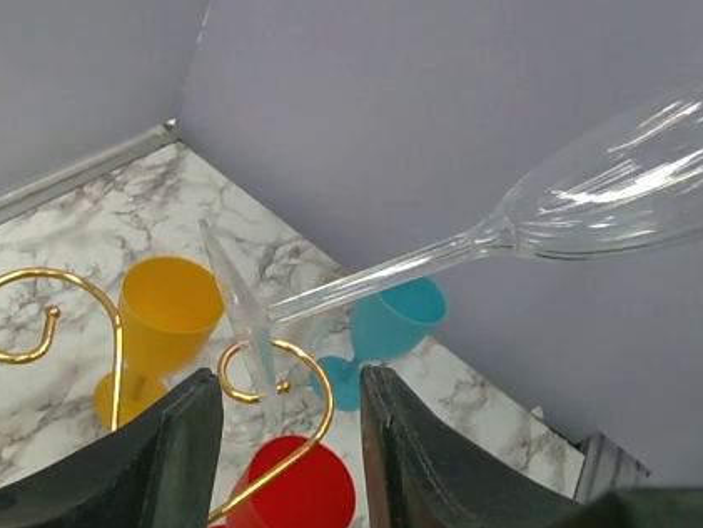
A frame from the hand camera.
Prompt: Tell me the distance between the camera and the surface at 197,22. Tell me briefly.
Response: 87.0cm.

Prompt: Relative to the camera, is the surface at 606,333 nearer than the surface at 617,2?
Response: No.

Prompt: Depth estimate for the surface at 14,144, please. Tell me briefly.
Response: Somewhere near 70.3cm.

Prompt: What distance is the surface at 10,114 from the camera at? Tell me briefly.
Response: About 66.9cm.

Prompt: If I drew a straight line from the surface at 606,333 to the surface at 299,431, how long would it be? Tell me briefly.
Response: They're about 40.5cm apart.

